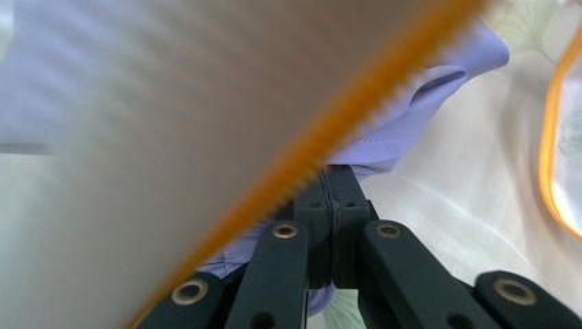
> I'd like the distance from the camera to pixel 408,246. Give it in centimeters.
approx. 6.6cm
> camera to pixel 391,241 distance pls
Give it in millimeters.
approx. 67mm
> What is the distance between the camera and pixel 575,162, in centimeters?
approx. 14.9cm
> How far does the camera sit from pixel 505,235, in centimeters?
approx. 14.4cm
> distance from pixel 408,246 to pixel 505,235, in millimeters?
approx. 113mm
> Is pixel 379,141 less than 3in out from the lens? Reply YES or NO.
NO
